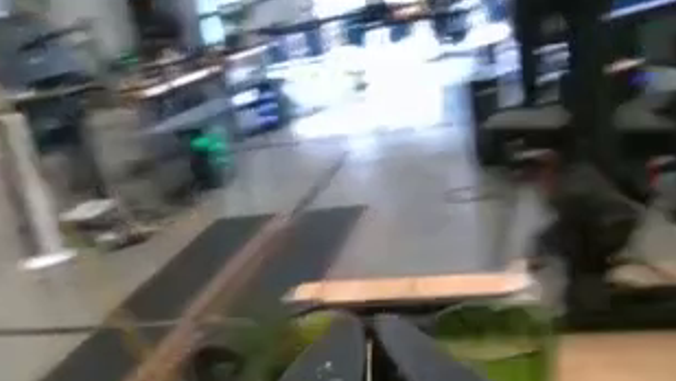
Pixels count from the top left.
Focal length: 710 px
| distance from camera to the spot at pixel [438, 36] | 5.76 m |
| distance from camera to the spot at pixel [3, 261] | 4.30 m |
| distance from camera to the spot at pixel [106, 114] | 4.75 m |
